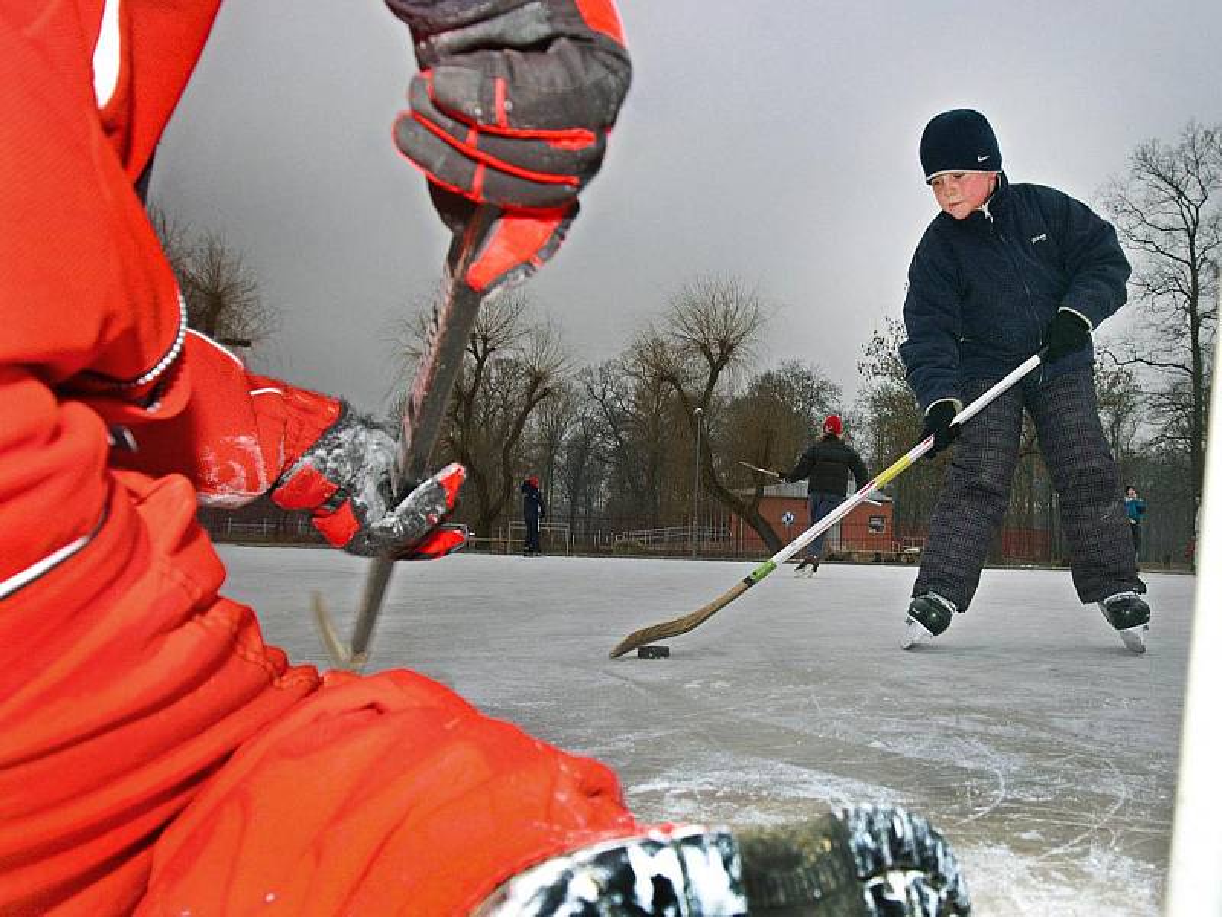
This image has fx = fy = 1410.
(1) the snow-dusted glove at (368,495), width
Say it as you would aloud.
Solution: twelve centimetres
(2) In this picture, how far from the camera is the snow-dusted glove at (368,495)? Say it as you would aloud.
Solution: one hundred thirty-four centimetres
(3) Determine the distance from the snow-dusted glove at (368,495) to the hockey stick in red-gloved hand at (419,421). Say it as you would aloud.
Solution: ten centimetres
